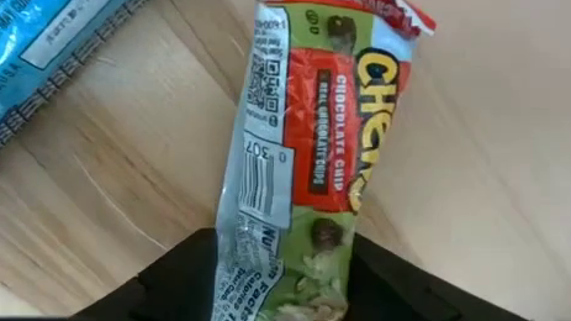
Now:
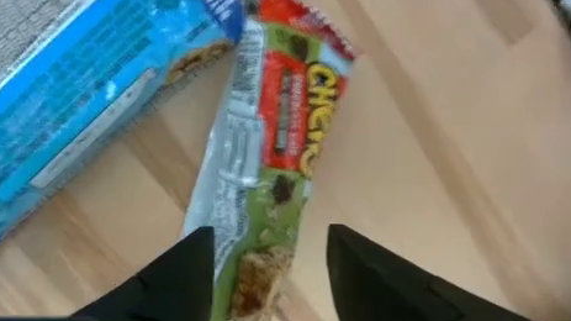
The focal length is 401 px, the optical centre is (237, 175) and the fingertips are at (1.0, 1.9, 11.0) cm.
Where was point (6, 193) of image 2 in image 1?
out of view
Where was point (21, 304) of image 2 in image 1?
[37, 223]
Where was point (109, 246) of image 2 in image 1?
[139, 154]
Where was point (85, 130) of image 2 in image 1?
out of view
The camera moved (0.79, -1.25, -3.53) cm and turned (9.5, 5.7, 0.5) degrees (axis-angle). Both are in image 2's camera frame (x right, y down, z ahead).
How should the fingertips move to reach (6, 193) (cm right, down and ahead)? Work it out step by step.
In image 1: out of view, so can't triangulate
Depth by eye ≈ 11.4 cm
Right of the camera = (x − centre x) × depth / focal length = (6 − 237) × 11.4 / 401 = -6.6 cm
Down from the camera = (y − centre y) × depth / focal length = (193 − 175) × 11.4 / 401 = 0.5 cm
From the fingertips = (right, down, depth) − fingertips = (-6.6, 0.5, 11.4) − (1.0, 1.9, 11.0) = (-7.6, -1.4, 0.4) cm
If I closed now, would that point be between the fingertips? no
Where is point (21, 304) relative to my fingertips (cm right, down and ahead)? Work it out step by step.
In image 1: (37, 223)
Lens distortion: small
With the camera's turn undone = (37, 223) rotated by (-9.5, -5.7, -0.5) degrees = (-23, 300)
Parallax in x = -23 − 21 = -44 px
Pixels from centre = -23 − 237 = -260 px
Depth = (focal length × move right − pixels from centre × move ahead) / parallax = (401 × 0.79 − (-260) × (-3.53)) / (-44) = (316.79 − 917.8) / (-44) = -601.01 / (-44) = 13.7 cm
Right of the camera ≈ -7.5 cm
Down from the camera ≈ 4.5 cm
From the fingertips = (right, down, depth) − fingertips = (-7.5, 4.5, 13.7) − (1.0, 1.9, 11.0) = (-8.5, 2.6, 2.7) cm
If I closed now, would that point be between the fingertips? no
